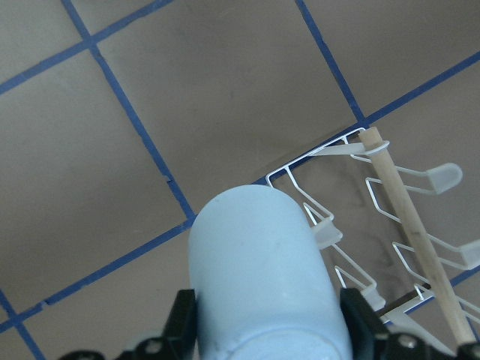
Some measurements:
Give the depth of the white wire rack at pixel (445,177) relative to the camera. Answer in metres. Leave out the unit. 0.273
